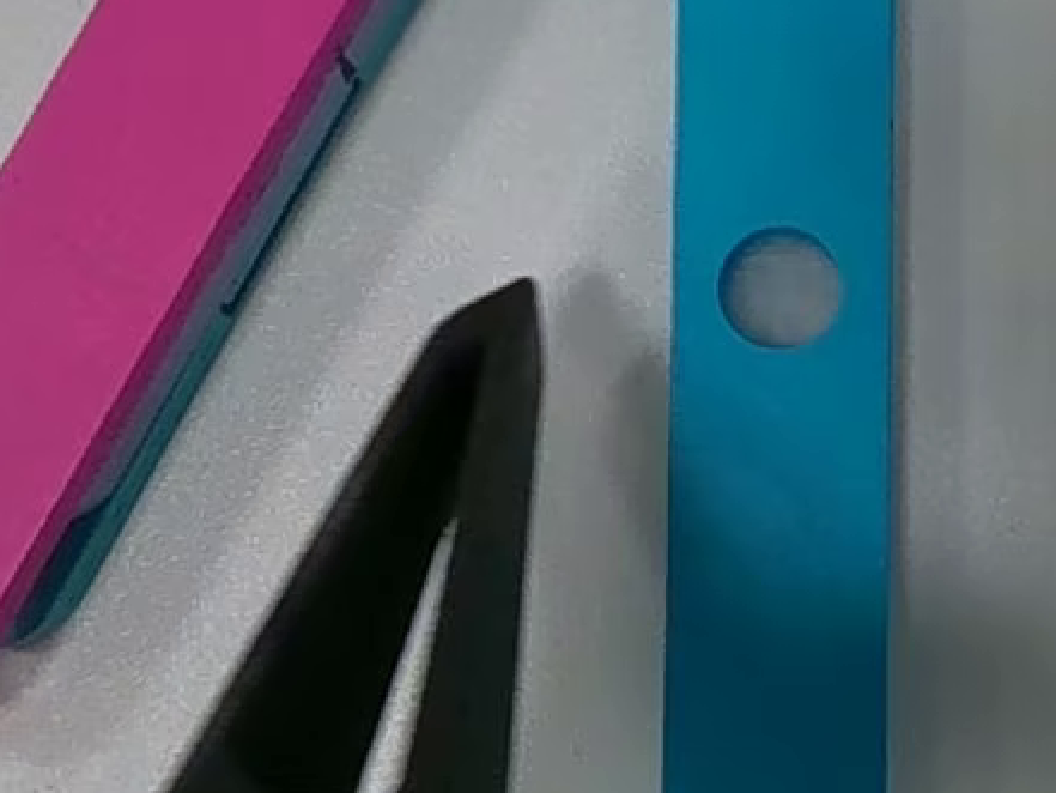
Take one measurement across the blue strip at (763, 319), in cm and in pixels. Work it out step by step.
Physical size ≈ 1.8 cm
Edges: (674, 317), (892, 322)
Size in the image = √((892 − 674)² + (322 − 317)²) = 218 px
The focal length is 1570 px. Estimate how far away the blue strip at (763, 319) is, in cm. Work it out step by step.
Depth = focal length × physical size / size in the image = 1570 × 1.8 / 218 = 13.0 cm
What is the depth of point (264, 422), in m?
0.14
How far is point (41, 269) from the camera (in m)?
0.13
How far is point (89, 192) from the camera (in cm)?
13.1
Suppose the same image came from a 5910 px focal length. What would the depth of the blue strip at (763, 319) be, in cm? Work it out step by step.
Depth = focal length × physical size / size in the image = 5910 × 1.8 / 218 = 48.8 cm
